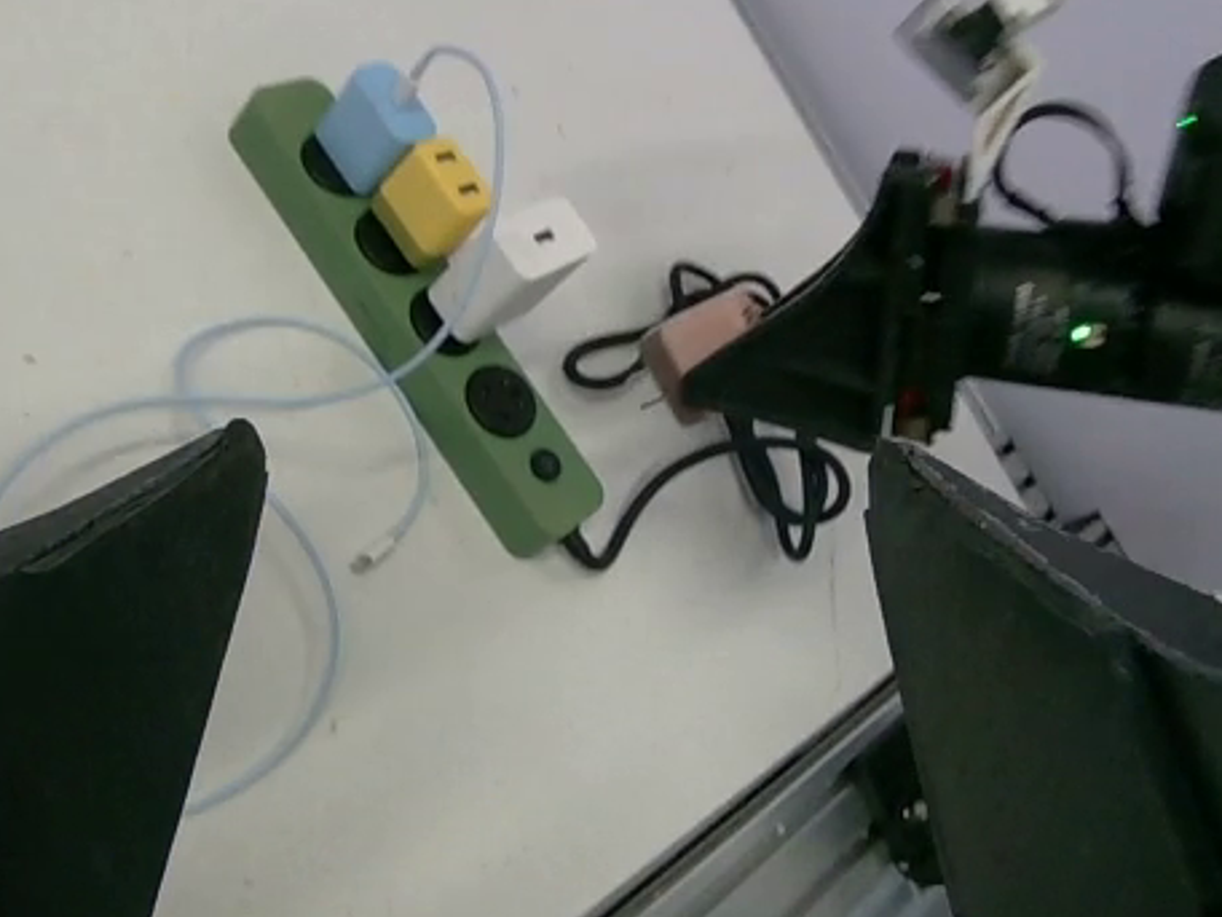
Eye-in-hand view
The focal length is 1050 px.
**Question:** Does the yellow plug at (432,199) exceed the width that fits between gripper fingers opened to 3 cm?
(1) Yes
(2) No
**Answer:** (1)

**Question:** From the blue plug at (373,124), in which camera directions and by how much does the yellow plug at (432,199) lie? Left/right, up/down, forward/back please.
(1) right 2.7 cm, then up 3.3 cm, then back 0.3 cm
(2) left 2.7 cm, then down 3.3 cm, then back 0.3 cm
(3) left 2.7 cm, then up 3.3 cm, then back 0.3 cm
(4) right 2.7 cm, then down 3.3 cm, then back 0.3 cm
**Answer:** (4)

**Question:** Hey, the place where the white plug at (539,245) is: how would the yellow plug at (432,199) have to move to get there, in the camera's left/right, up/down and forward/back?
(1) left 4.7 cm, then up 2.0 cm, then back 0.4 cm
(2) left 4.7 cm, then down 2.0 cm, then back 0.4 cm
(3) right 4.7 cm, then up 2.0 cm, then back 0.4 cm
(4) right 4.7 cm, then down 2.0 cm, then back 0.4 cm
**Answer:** (4)

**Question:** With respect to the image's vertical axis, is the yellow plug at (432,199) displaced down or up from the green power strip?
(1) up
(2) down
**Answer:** (1)

